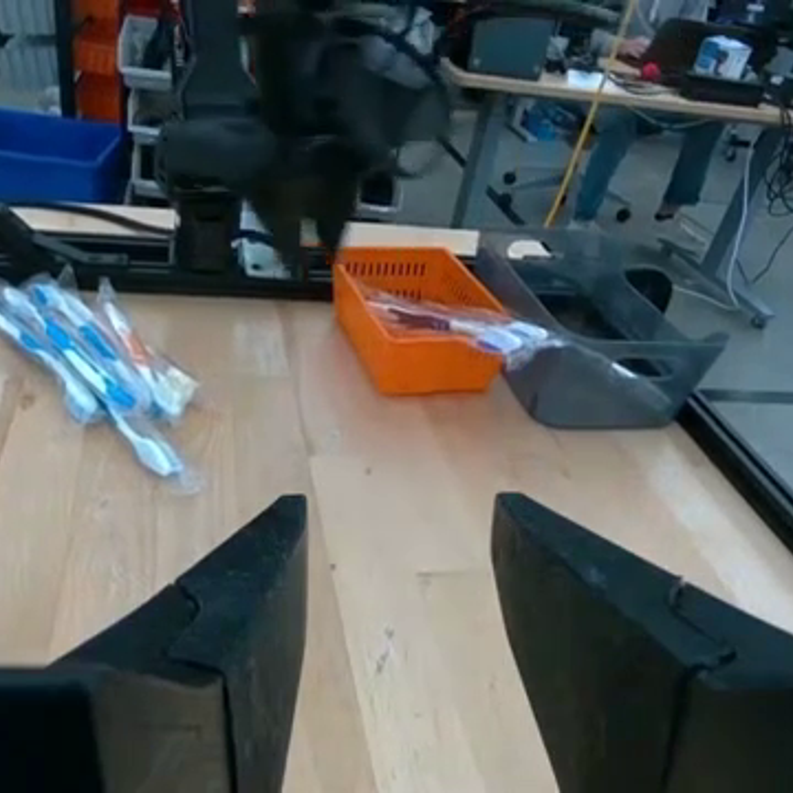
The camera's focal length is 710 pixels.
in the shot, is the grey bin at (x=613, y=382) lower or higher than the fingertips Higher.
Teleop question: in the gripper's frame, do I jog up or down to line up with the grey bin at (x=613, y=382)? Down.
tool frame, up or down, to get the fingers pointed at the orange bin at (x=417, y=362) Down.
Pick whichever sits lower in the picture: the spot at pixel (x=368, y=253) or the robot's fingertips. The robot's fingertips.
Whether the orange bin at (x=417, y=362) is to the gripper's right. Yes.
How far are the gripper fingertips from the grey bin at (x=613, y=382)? ~44.3 centimeters.
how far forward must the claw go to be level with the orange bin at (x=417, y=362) ~39.1 centimeters.
